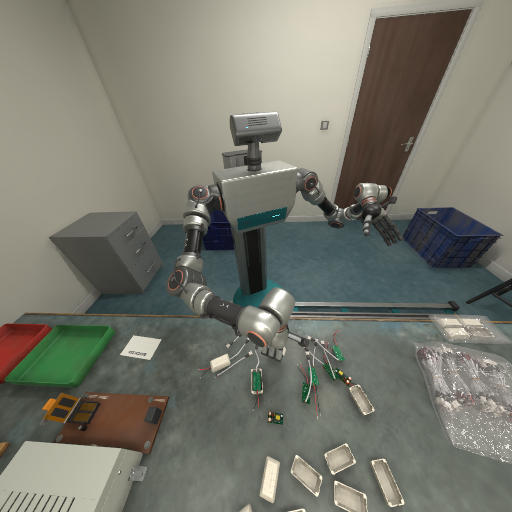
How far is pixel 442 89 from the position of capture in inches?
72.95

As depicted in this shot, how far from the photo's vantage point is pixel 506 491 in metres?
0.41

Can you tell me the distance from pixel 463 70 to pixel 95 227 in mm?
3758

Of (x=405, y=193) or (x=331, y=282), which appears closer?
(x=331, y=282)

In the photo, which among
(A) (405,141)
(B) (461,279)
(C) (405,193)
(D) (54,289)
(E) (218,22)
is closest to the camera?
(D) (54,289)

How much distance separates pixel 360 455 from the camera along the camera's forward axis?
45.9cm

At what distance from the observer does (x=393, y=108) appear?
1978 mm

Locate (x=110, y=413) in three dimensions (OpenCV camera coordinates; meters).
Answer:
(-0.434, 0.469, 0.541)

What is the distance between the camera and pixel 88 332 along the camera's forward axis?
0.76m

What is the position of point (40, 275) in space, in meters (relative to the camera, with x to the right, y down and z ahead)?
(-1.703, 0.154, 1.436)

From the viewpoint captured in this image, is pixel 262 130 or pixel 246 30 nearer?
pixel 262 130

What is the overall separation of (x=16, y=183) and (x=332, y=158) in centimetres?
296.5

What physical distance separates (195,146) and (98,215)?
53.90 inches

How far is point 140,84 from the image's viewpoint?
6.440ft

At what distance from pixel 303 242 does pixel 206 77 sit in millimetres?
2119

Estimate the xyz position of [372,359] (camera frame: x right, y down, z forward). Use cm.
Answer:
(40.1, 35.7, 62.6)

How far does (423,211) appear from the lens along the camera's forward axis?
7.088 ft

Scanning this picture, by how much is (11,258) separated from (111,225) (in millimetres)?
620

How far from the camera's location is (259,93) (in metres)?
1.96

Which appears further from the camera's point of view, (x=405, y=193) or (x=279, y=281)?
(x=405, y=193)

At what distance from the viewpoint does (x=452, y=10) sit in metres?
1.55

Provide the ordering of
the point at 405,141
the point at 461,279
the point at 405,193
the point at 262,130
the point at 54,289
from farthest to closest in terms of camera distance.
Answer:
the point at 405,193, the point at 405,141, the point at 461,279, the point at 54,289, the point at 262,130

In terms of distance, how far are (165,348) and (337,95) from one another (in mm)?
2695
